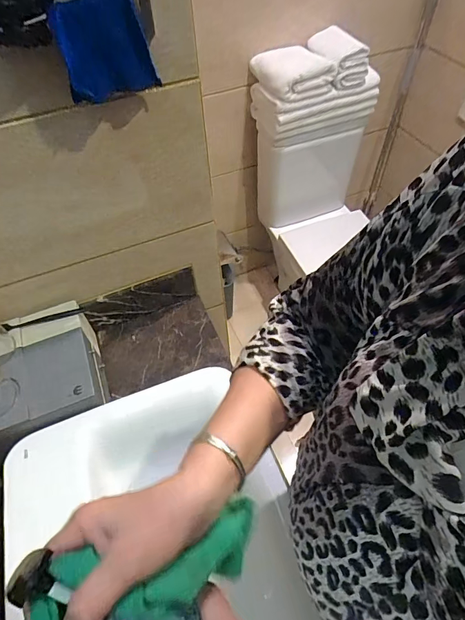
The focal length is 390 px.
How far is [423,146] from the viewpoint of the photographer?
166.9 centimetres

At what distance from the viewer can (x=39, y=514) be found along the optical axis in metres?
0.688

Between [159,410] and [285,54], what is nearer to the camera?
[159,410]

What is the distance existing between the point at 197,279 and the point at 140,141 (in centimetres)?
39.1

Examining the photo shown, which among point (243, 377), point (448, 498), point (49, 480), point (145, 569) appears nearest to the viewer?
point (448, 498)

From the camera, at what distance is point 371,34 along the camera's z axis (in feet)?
4.662

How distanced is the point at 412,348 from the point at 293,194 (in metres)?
1.451

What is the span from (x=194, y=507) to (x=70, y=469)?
0.527 m

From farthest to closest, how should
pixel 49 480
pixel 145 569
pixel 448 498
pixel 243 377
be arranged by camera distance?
pixel 49 480, pixel 243 377, pixel 145 569, pixel 448 498

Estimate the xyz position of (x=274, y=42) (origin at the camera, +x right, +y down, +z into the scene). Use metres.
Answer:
(0.141, -0.887, 1.308)

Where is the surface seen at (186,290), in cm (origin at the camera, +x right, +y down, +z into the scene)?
(-11.7, -5.0, 100.8)

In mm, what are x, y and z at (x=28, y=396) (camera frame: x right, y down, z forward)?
(-380, 162, 735)

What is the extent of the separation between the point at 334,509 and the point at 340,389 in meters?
0.090

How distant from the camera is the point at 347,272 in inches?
13.19

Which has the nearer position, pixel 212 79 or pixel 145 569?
pixel 145 569

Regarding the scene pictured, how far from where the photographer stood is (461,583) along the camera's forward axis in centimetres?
19.2

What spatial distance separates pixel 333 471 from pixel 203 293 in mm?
814

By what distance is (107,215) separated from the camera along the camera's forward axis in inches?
31.23

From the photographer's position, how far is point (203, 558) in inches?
11.40

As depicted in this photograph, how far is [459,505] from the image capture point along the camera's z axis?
0.191 m

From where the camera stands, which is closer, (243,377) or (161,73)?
(243,377)

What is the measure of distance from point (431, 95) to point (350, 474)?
1747 millimetres

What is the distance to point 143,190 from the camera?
791 millimetres
